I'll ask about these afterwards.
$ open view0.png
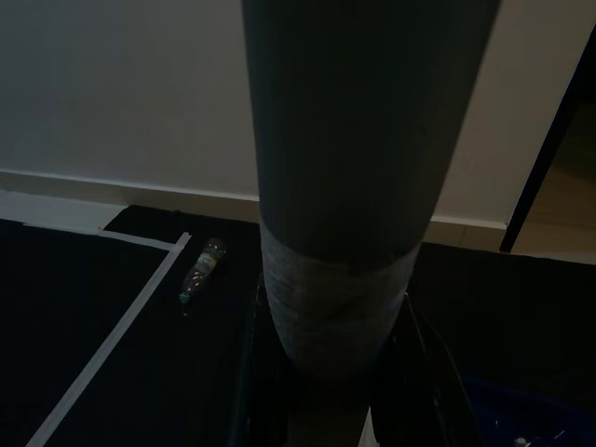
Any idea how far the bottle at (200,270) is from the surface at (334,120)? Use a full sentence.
The distance from the bottle at (200,270) to the surface at (334,120) is 88.1 centimetres.

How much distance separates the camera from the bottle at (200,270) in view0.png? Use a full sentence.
Relative to the camera, the bottle at (200,270) in view0.png sits at a depth of 89.0 centimetres.

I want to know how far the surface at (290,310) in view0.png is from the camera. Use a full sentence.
The surface at (290,310) in view0.png has a depth from the camera of 6.1 centimetres.

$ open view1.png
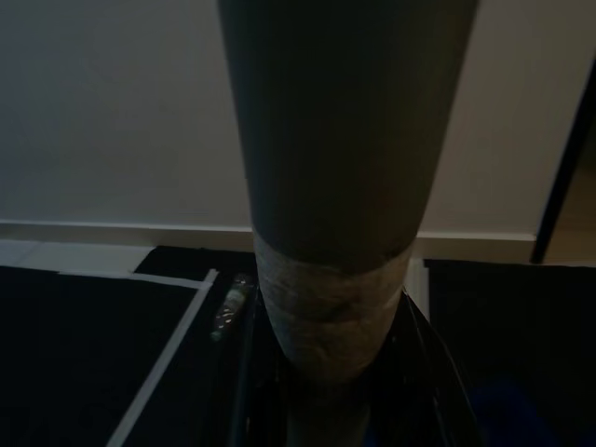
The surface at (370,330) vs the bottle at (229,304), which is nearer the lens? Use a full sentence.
The surface at (370,330) and the bottle at (229,304) differ in depth, and the closer of them is the surface at (370,330).

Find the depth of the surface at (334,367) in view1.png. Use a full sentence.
The distance from the camera to the surface at (334,367) in view1.png is 6.4 centimetres.

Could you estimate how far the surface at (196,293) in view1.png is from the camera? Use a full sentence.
From the lens, the surface at (196,293) in view1.png is about 99.0 centimetres away.

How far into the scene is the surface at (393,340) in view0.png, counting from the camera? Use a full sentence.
The camera is separated from the surface at (393,340) in view0.png by 6.6 centimetres.

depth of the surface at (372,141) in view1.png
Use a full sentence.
The estimated depth of the surface at (372,141) in view1.png from the camera is 4.9 centimetres.

